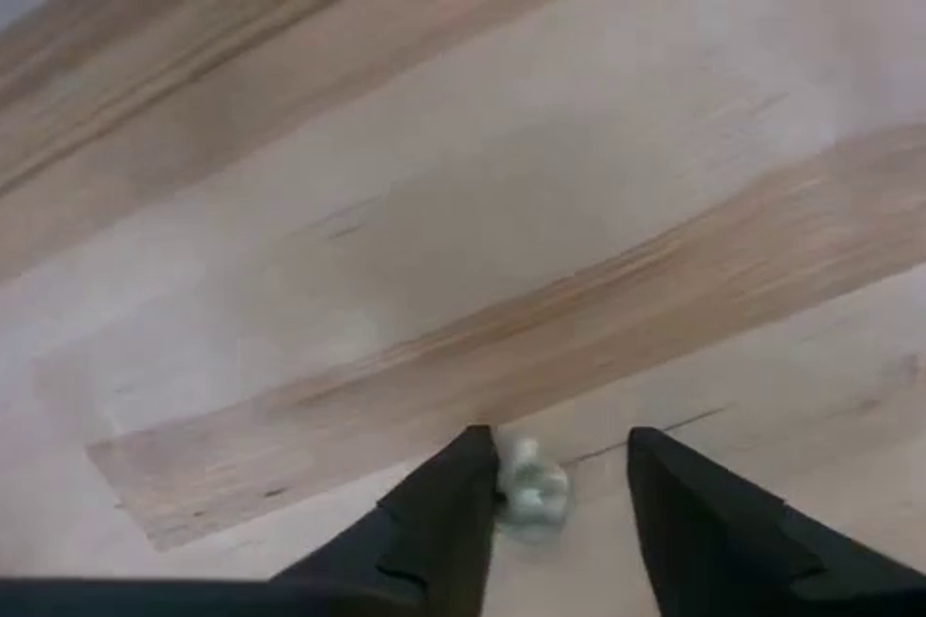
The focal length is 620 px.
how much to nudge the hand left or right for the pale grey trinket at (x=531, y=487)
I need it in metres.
For the pale grey trinket at (x=531, y=487): 0.008 m to the left.
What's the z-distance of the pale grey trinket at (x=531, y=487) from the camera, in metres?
It's about 0.095 m away.
